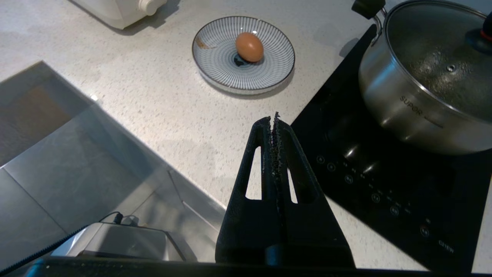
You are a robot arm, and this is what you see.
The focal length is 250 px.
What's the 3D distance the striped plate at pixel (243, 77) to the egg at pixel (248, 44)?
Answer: Estimated: 0.056 metres.
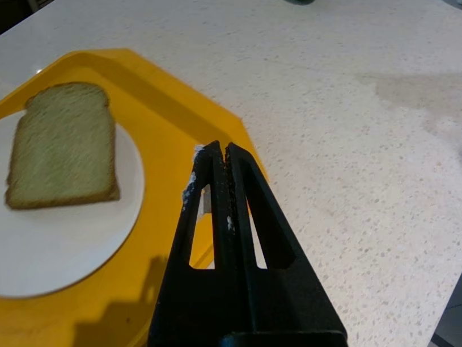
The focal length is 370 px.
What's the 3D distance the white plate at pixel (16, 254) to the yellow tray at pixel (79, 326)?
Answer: Estimated: 0.090 metres.
